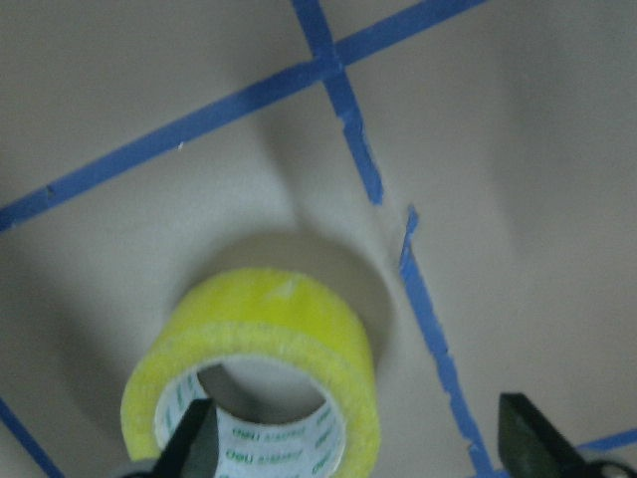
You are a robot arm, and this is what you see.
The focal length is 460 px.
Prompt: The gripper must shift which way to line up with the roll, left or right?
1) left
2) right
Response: 1) left

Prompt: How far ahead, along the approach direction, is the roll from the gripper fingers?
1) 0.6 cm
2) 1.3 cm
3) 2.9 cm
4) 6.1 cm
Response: 3) 2.9 cm

